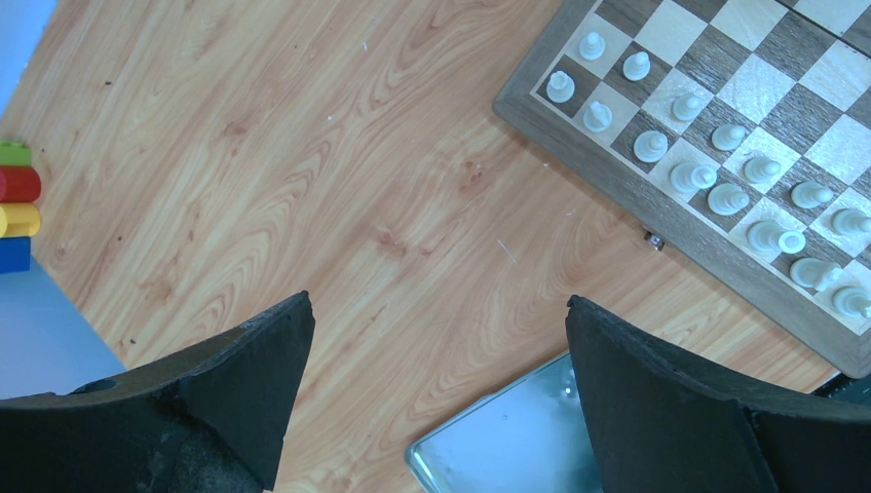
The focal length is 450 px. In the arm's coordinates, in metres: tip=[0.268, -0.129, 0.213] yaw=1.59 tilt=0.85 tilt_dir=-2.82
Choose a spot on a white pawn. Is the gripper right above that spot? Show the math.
White pawn: at (811, 194)
Spot straight below the gripper: (523, 251)
Error right in the picture ≈ 0.169 m
Error up in the picture ≈ 0.043 m
Picture right, in the arm's axes = (cos(yaw), sin(yaw)) = (cos(1.59), sin(1.59)) = (-0.019, 1.000)
Picture up, in the arm's axes = (-sin(yaw), cos(yaw)) = (-1.000, -0.019)
Move = error right × picture right + error up × picture up = 0.169 × (-0.019, 1.000) + 0.043 × (-1.000, -0.019) = (-0.046, 0.168) m
Target = tip + move = (0.268, -0.129) + (-0.046, 0.168) = (0.222, 0.039) m
Distance to move = √((-0.046)² + 0.168²) = 0.174 m
Lined up (within 0.02 m)? 0.174 ≥ 0.02, so no
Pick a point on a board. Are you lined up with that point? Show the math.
Board: at (766, 55)
Spot straight below the gripper: (523, 251)
Error right in the picture ≈ 0.144 m
Error up in the picture ≈ 0.125 m
Picture right, in the arm's axes = (cos(yaw), sin(yaw)) = (cos(1.59), sin(1.59)) = (-0.019, 1.000)
Picture up, in the arm's axes = (-sin(yaw), cos(yaw)) = (-1.000, -0.019)
Move = error right × picture right + error up × picture up = 0.144 × (-0.019, 1.000) + 0.125 × (-1.000, -0.019) = (-0.128, 0.142) m
Target = tip + move = (0.268, -0.129) + (-0.128, 0.142) = (0.140, 0.013) m
Distance to move = √((-0.128)² + 0.142²) = 0.191 m
Lined up (within 0.02 m)? 0.191 ≥ 0.02, so no
